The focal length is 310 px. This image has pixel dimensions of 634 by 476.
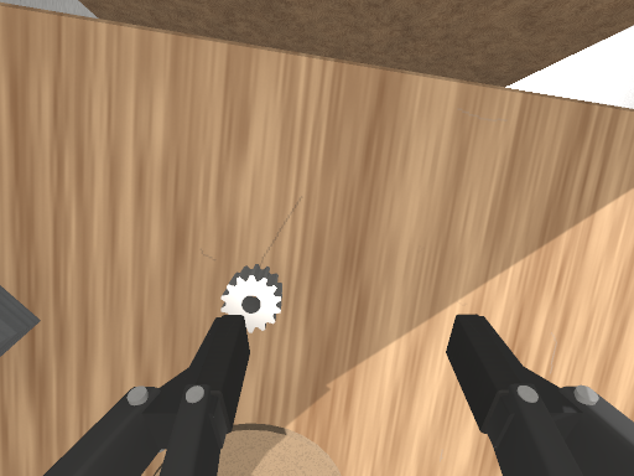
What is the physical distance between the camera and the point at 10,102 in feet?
0.378

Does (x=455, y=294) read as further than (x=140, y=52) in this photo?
Yes

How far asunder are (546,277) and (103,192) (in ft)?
0.644

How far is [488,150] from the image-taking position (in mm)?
133

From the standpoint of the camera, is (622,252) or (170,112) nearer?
(170,112)

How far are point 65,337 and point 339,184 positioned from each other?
13.2 centimetres

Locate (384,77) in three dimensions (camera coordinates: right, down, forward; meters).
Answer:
(0.027, -0.065, 0.125)

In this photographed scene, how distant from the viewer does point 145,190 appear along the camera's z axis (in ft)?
0.406

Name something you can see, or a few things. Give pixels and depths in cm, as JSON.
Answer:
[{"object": "gear", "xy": [251, 303], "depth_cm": 12.7}]

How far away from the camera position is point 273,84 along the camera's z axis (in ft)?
0.400

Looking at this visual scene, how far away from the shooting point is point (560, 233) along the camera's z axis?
142mm

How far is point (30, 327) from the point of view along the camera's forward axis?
0.405ft

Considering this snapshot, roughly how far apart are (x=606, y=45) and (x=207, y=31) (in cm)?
119.3

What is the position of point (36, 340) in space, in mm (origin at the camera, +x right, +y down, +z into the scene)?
(-117, 43, 129)

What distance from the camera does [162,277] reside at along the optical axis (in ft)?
0.425

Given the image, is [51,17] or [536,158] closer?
[51,17]

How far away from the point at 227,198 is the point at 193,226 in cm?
1.8

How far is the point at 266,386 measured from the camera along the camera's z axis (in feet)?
0.462
